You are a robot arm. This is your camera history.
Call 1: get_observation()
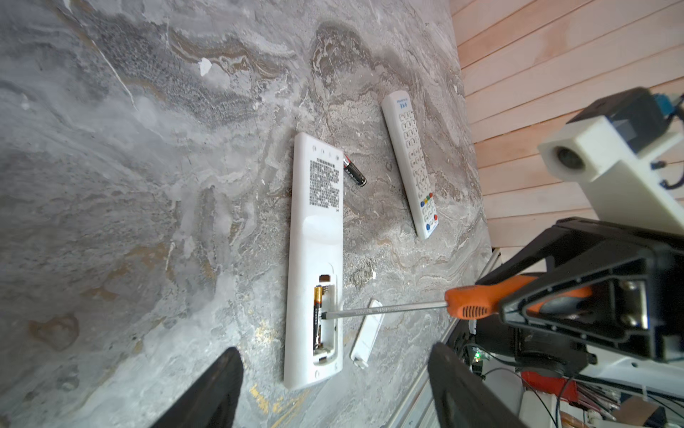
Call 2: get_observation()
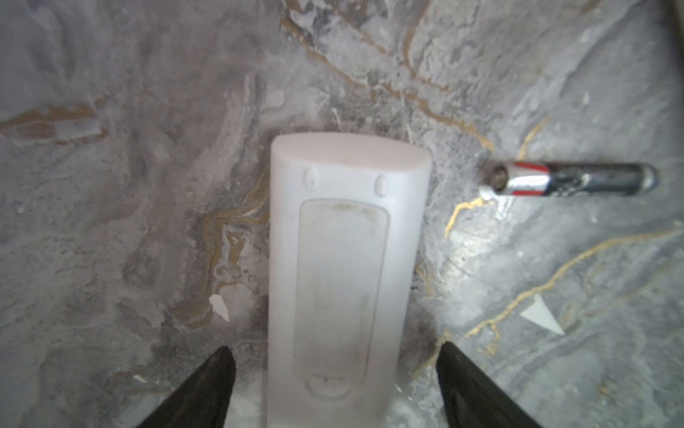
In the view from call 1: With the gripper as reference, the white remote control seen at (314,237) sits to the left.
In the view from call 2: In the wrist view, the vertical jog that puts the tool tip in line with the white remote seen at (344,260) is 0.045 m up.
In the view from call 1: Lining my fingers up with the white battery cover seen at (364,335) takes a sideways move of 0.032 m right.
